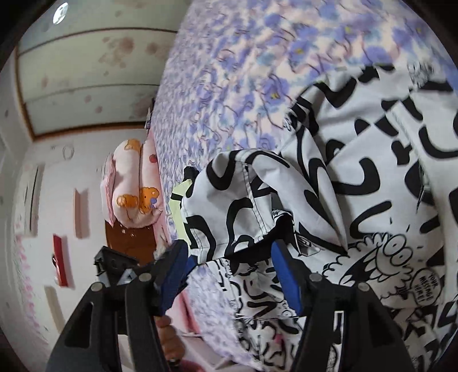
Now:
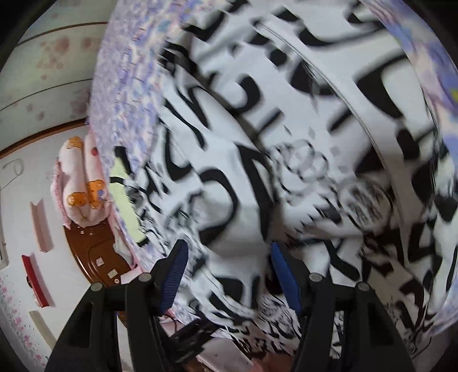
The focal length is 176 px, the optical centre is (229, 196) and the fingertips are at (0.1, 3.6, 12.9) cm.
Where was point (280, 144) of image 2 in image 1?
[384, 233]
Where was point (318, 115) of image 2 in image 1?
[417, 217]
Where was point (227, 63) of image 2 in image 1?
[350, 136]
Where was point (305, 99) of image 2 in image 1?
[412, 201]
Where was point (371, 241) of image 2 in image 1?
[418, 312]
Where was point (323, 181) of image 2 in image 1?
[405, 268]
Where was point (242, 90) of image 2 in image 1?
[362, 173]
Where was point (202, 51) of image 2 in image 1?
[328, 114]
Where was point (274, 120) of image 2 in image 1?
[383, 211]
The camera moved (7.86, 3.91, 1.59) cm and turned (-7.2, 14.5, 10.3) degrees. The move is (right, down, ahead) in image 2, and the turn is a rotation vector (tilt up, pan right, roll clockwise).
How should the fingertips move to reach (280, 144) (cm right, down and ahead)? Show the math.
Match in image 1: (384, 233)
Lens distortion: too large to triangulate
Estimated depth: about 15.0 cm
Right of the camera: about 4.6 cm
Down from the camera: about -4.7 cm
Offset = (right, down, depth) - fingertips = (4.6, -4.7, 15.0) - (0.1, 3.6, 12.9) = (4.5, -8.3, 2.1) cm
Is that point where the fingertips would close? no
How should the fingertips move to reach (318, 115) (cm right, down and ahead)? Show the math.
Match in image 1: (417, 217)
Lens distortion: too large to triangulate
Estimated depth: about 11.0 cm
Right of the camera: about 6.8 cm
Down from the camera: about -6.1 cm
Offset = (right, down, depth) - fingertips = (6.8, -6.1, 11.0) - (0.1, 3.6, 12.9) = (6.7, -9.7, -1.9) cm
Is that point where the fingertips would close? no
